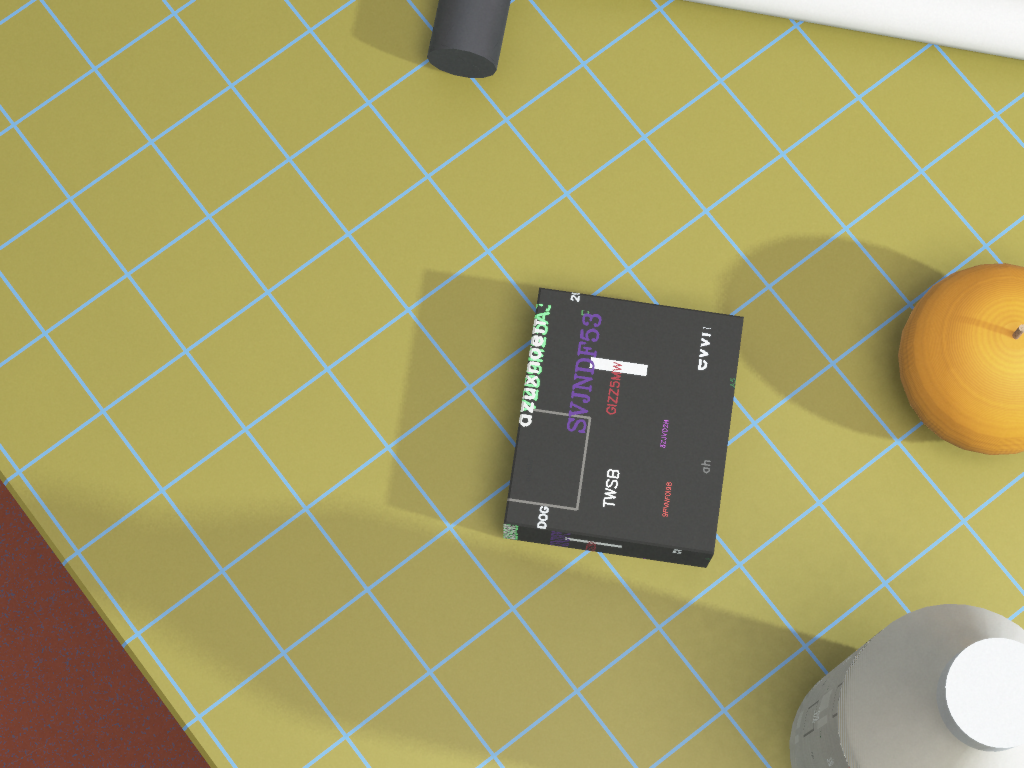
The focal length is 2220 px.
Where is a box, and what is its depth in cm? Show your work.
Position in the image: (624, 428)
Edge pixels: (606, 552), (642, 302)
Span in pixels = sqrt((642 - 606)^2 + (552 - 302)^2) = 253 px
Actual span ≈ 9.1 cm
Distance from the camera = focal length * actual span / span in pixels = 2220 * 9.1 / 253 = 79.8 cm
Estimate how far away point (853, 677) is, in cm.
66.5
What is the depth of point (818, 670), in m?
0.800
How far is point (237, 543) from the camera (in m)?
0.810
